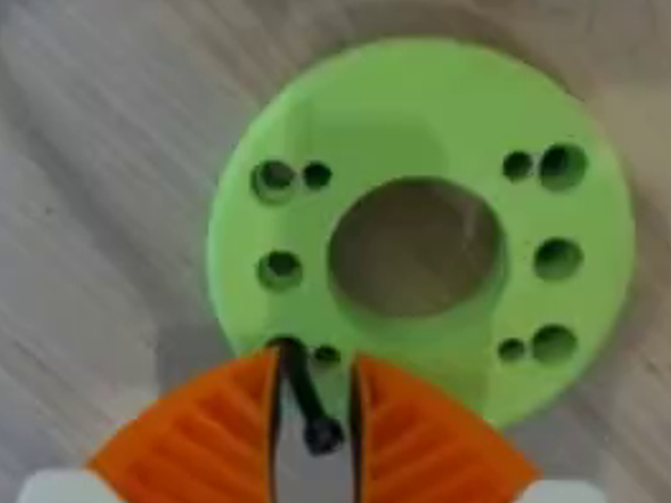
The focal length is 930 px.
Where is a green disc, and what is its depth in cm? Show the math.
Position in the image: (413, 110)
Opposite edges: (214, 206), (631, 246)
Size in pixels = √((631 − 214)² + (246 − 206)²) = 419 px
Physical size ≈ 8.5 cm
Depth = focal length × physical size ÷ size in pixels = 930 × 8.5 ÷ 419 = 18.9 cm
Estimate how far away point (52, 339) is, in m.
0.224
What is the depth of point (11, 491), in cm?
24.1
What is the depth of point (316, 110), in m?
0.182
